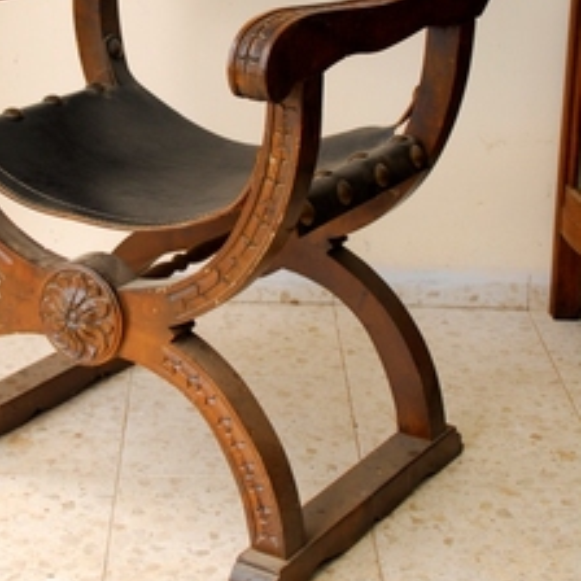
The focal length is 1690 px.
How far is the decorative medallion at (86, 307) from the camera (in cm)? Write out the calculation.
Opposite edges: (81, 261), (81, 365)
Actual size: about 12.7 cm
Apparent size = 365 - 261 = 104 px
Distance from the camera = focal length * actual size / apparent size = 1690 * 12.7 / 104 = 206.4 cm
